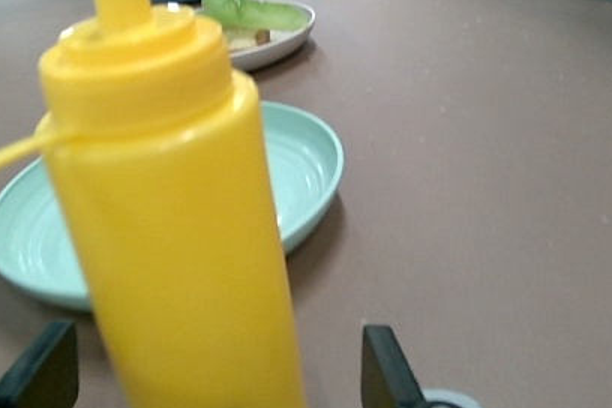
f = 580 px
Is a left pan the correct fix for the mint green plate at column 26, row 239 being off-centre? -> yes
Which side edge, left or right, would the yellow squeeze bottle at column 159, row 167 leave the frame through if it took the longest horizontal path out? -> right
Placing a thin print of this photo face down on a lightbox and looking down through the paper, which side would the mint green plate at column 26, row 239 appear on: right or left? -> right
